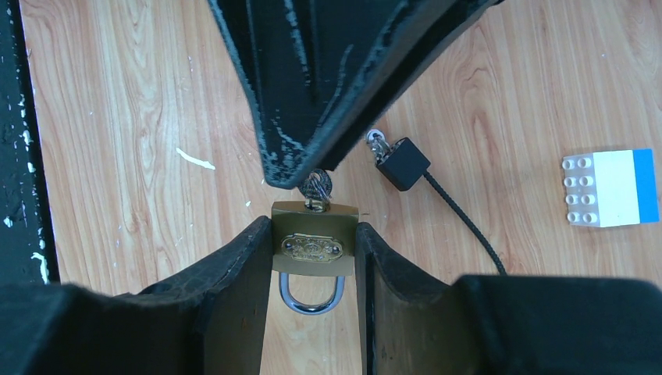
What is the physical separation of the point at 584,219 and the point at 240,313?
1.050ft

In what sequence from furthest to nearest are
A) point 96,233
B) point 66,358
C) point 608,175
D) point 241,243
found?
1. point 608,175
2. point 96,233
3. point 241,243
4. point 66,358

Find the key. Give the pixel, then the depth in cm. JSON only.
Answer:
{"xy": [318, 187], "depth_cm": 13.8}

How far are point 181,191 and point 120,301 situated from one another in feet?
0.79

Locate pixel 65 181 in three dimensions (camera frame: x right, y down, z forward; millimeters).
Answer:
(-200, -3, 253)

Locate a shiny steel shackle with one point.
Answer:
(312, 303)

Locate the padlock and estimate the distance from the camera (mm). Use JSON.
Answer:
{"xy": [312, 248], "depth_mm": 141}

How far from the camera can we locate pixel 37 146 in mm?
252

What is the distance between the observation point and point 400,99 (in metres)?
0.29

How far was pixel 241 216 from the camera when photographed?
10.63 inches

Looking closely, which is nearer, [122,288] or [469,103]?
[122,288]

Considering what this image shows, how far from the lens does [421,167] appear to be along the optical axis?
0.897 ft

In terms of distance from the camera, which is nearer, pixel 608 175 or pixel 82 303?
pixel 82 303

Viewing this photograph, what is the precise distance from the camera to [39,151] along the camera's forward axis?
0.25 metres

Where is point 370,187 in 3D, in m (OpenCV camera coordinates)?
(0.036, 0.002, 0.286)

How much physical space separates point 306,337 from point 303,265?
0.16 metres

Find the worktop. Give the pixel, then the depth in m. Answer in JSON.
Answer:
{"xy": [117, 117], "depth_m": 0.261}

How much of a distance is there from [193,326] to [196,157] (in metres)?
0.23

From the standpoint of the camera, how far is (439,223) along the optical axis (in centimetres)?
29.3

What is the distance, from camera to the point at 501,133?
30.5 centimetres

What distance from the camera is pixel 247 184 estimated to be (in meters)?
0.27
